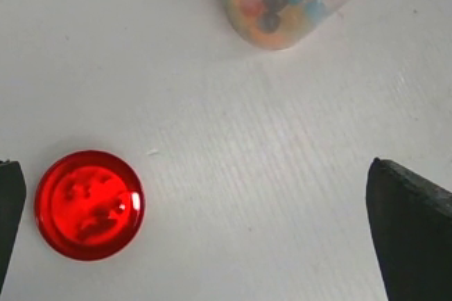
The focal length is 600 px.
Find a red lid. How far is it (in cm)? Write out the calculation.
Position in the image: (88, 199)
Edge pixels: (89, 150), (89, 260)
Apparent size = 260 - 150 = 110 px
True size ≈ 6.5 cm
Distance = focal length * true size / apparent size = 600 * 6.5 / 110 = 35.5 cm
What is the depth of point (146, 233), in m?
0.372
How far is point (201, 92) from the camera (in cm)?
39.2
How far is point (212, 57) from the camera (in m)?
0.397
